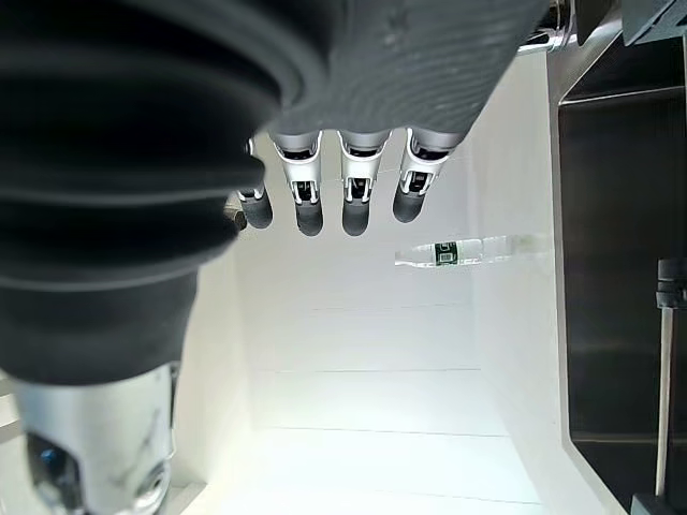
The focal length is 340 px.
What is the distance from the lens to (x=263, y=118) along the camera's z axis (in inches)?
2.53

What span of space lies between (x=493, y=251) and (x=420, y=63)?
0.652 metres

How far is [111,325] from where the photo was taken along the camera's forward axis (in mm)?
53

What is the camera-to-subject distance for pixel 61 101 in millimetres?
43

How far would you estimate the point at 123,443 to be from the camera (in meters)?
0.062

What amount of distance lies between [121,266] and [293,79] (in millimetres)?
45

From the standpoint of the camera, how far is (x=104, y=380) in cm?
5.6

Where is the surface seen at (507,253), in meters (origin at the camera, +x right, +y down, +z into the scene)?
(0.305, -0.034, 0.572)

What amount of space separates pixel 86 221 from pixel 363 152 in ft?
0.350

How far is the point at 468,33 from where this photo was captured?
6.6cm

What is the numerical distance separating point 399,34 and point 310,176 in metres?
0.091

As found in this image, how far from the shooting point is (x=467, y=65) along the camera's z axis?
0.073 metres

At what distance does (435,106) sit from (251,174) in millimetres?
54

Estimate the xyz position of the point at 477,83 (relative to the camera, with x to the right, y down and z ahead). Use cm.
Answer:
(3.6, -4.5, 8.0)

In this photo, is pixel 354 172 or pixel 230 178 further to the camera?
pixel 354 172

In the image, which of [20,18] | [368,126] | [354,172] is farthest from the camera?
[354,172]

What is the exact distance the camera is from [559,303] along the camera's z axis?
14.82 inches

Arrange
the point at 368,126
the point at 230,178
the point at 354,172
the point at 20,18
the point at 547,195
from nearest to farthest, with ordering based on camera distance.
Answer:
1. the point at 20,18
2. the point at 230,178
3. the point at 368,126
4. the point at 354,172
5. the point at 547,195

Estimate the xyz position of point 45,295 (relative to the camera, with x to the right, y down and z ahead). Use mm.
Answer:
(-41, 3, 49)

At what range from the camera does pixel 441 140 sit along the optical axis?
115mm

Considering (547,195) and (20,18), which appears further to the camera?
(547,195)

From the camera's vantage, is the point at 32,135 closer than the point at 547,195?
Yes
